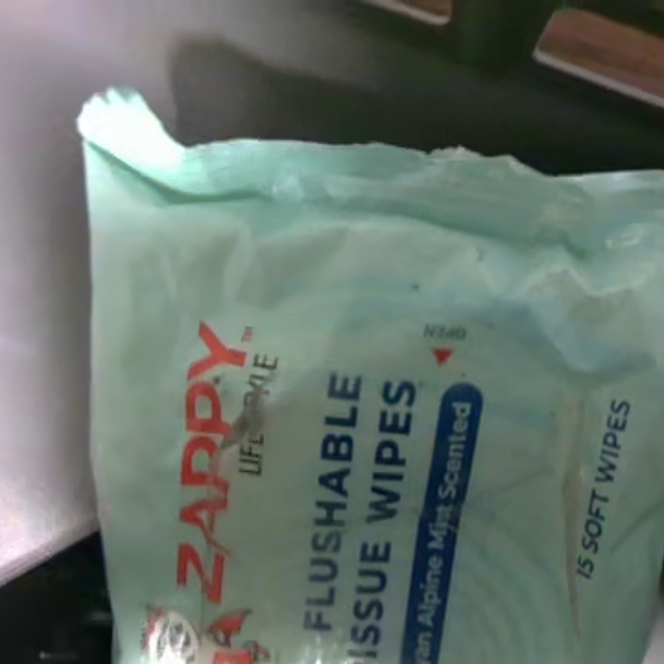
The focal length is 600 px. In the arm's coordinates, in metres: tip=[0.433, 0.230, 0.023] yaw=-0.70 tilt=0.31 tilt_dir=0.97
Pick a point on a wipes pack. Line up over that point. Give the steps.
Wipes pack: at (415, 334)
Where the gripper would land: (404, 544)
Offset right in the image: about 0.001 m
Offset up in the image: about 0.038 m
Image right, in the arm's axes = (cos(yaw), sin(yaw)) = (cos(-0.70), sin(-0.70)) = (0.765, -0.644)
Image up, in the arm's axes = (-sin(yaw), cos(yaw)) = (0.644, 0.765)
Move = offset right * image right + offset up * image up = 0.001 * (0.765, -0.644) + 0.038 * (0.644, 0.765) = (0.025, 0.028) m
Target = tip + move = (0.433, 0.230) + (0.025, 0.028) = (0.458, 0.258) m
Distance to move = sqrt(0.025^2 + 0.028^2) = 0.038 m
Lined up to begin with (within 0.02 m)? 0.038 >= 0.02, so no
